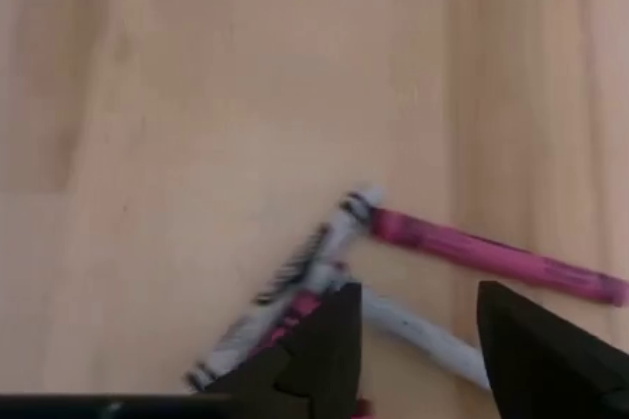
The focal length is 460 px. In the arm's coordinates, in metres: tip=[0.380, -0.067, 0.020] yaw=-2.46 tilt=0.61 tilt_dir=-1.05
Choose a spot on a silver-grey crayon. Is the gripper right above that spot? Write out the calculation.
Silver-grey crayon: pixel (406, 326)
Spot straight below the gripper: (408, 305)
Error right in the image: about -0.001 m
Error up in the image: about -0.006 m
Image right, in the arm's axes = (cos(yaw), sin(yaw)) = (cos(-2.46), sin(-2.46)) = (-0.777, -0.630)
Image up, in the arm's axes = (-sin(yaw), cos(yaw)) = (0.630, -0.777)
Move = error right * image right + error up * image up = -0.001 * (-0.777, -0.630) + (-0.006) * (0.630, -0.777) = (-0.003, 0.005) m
Target = tip + move = (0.380, -0.067) + (-0.003, 0.005) = (0.377, -0.062) m
Length of the move = sqrt((-0.003)^2 + 0.005^2) = 0.006 m
Lined up (within 0.02 m)? 0.006 < 0.02, so yes
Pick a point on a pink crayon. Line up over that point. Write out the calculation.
Pink crayon: pixel (499, 263)
Spot straight below the gripper: (408, 305)
Error right in the image: about 0.026 m
Error up in the image: about 0.013 m
Image right, in the arm's axes = (cos(yaw), sin(yaw)) = (cos(-2.46), sin(-2.46)) = (-0.777, -0.630)
Image up, in the arm's axes = (-sin(yaw), cos(yaw)) = (0.630, -0.777)
Move = error right * image right + error up * image up = 0.026 * (-0.777, -0.630) + 0.013 * (0.630, -0.777) = (-0.012, -0.026) m
Target = tip + move = (0.380, -0.067) + (-0.012, -0.026) = (0.368, -0.093) m
Length of the move = sqrt((-0.012)^2 + (-0.026)^2) = 0.029 m
Already lined up (within 0.02 m)? 0.029 >= 0.02, so no
